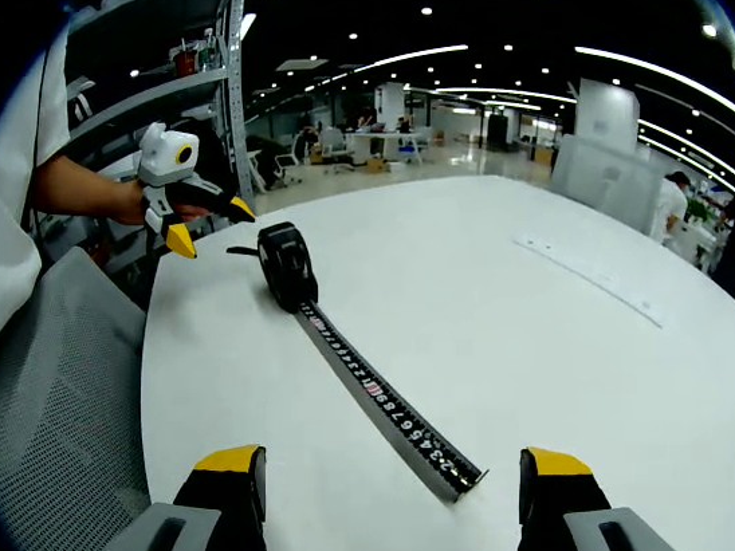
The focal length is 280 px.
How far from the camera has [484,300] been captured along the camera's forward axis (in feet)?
1.002

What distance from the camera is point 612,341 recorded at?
232mm

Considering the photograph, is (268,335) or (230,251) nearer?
(268,335)

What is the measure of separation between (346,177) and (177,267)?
390.7 cm

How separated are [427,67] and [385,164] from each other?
2.691 meters

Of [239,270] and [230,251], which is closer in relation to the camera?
[239,270]

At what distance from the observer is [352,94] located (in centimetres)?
498.2

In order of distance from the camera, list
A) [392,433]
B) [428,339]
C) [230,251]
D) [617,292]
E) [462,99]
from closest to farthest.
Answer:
[392,433] → [428,339] → [617,292] → [230,251] → [462,99]

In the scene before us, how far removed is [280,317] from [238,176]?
88.6 cm

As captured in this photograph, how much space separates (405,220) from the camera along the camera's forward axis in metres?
0.526

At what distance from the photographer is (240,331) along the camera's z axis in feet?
0.928

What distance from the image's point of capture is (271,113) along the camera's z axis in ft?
15.320

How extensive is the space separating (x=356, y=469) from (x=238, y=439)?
0.094 metres

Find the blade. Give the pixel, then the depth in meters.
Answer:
[378,392], 0.200 meters

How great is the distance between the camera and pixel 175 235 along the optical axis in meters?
0.254

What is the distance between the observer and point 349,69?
15.157 ft

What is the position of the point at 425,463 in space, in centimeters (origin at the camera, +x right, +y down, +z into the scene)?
(3.5, 11.9, 14.9)

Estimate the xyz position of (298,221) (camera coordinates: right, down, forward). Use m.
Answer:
(-0.141, -0.110, 0.561)
